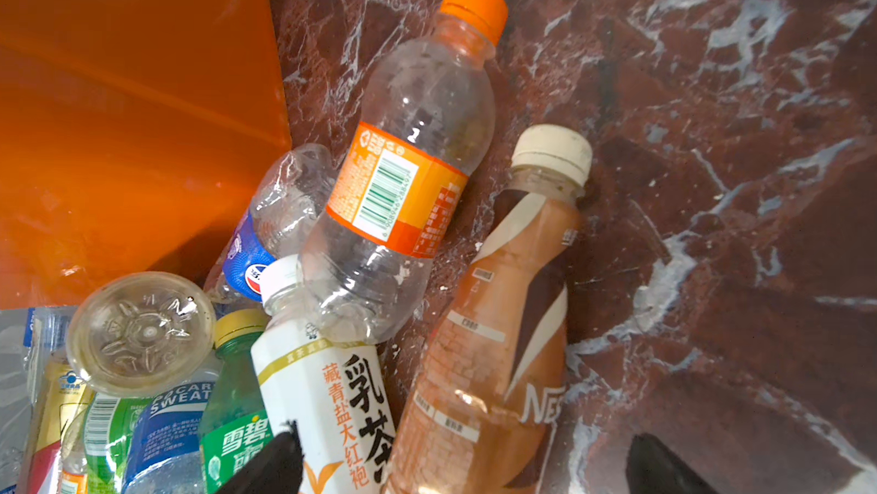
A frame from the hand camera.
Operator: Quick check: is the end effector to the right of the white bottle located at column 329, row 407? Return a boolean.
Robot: True
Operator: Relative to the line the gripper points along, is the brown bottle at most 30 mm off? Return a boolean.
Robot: True
